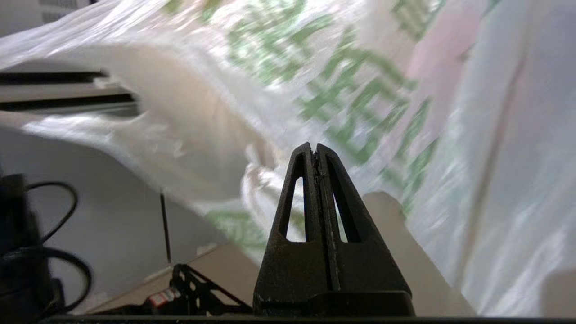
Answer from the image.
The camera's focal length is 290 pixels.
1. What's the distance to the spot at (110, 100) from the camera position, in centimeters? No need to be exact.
81 cm.
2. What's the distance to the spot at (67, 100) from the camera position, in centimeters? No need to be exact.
75 cm.
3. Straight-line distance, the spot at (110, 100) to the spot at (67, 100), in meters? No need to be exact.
0.10 m.
